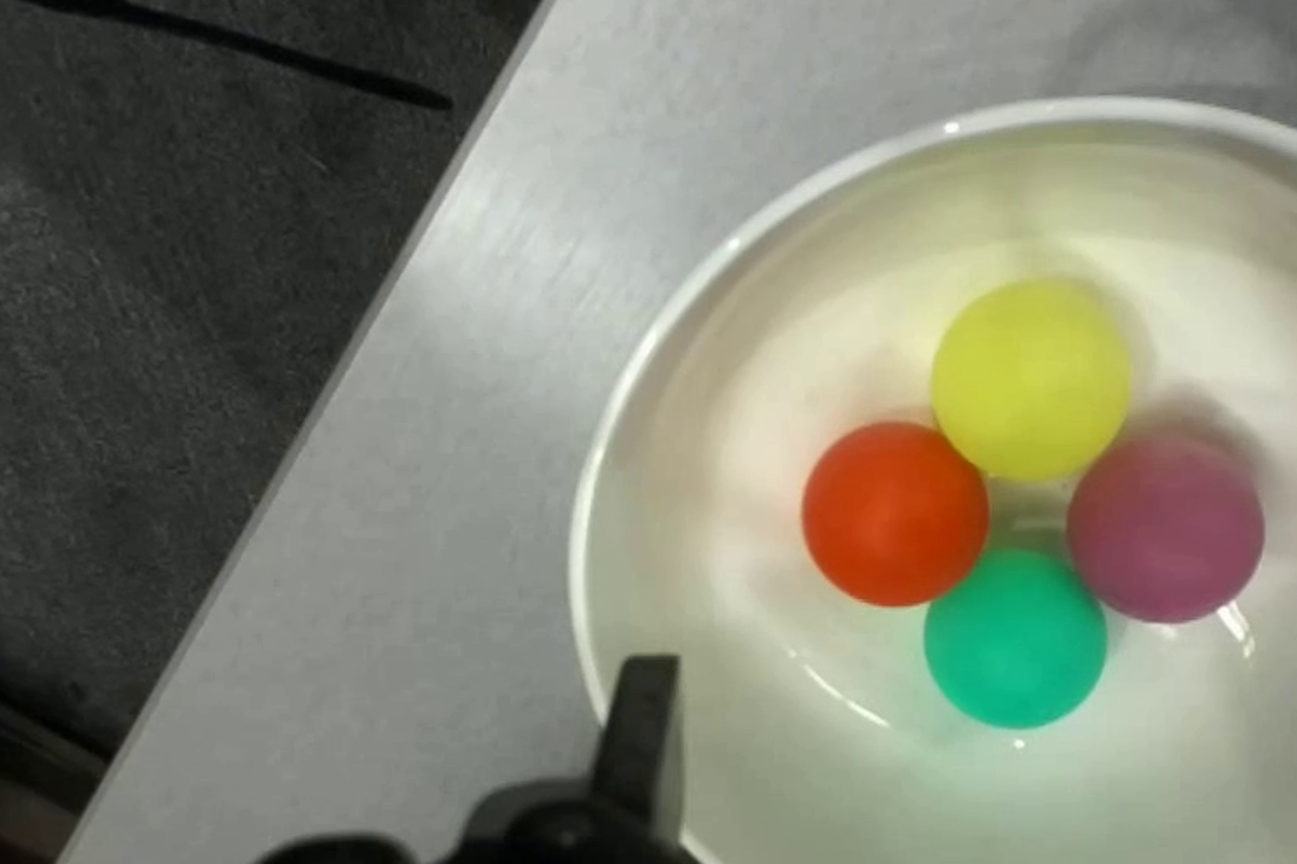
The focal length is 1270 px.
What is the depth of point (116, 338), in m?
1.12
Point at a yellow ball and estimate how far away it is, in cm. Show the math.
Location: (1031, 380)
Opposite edges: (1031, 277), (1031, 482)
Span in pixels = 482 − 277 = 205 px
Real span ≈ 4.0 cm
Depth = focal length × real span ÷ span in pixels = 1270 × 4.0 ÷ 205 = 24.8 cm
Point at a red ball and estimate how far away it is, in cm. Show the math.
Location: (897, 516)
Opposite edges: (826, 449), (959, 581)
Span in pixels = √((959 − 826)² + (581 − 449)²) = 187 px
Real span ≈ 3.9 cm
Depth = focal length × real span ÷ span in pixels = 1270 × 3.9 ÷ 187 = 26.5 cm
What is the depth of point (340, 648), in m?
0.33
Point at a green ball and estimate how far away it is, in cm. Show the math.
Location: (1017, 639)
Opposite edges: (955, 708), (1079, 580)
Span in pixels = √((1079 − 955)² + (708 − 580)²) = 178 px
Real span ≈ 3.8 cm
Depth = focal length × real span ÷ span in pixels = 1270 × 3.8 ÷ 178 = 27.1 cm
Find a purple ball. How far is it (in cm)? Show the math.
Location: (1166, 528)
Opposite edges: (1067, 529), (1264, 529)
Span in pixels = 1264 − 1067 = 197 px
Real span ≈ 3.9 cm
Depth = focal length × real span ÷ span in pixels = 1270 × 3.9 ÷ 197 = 25.1 cm
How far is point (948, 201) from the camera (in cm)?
24.0
